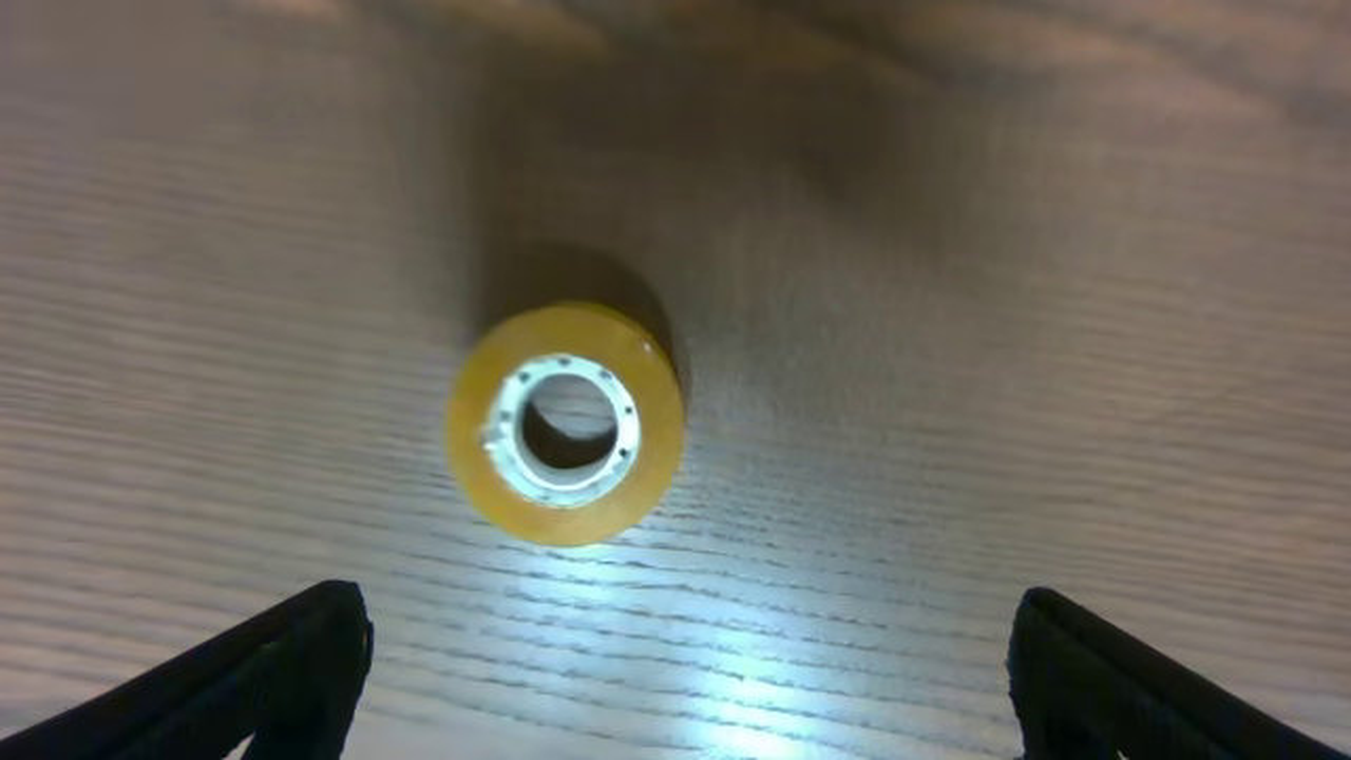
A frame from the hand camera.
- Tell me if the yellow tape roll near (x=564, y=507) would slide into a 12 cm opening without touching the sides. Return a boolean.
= true
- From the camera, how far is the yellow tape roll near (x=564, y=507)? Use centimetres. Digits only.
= 15.6
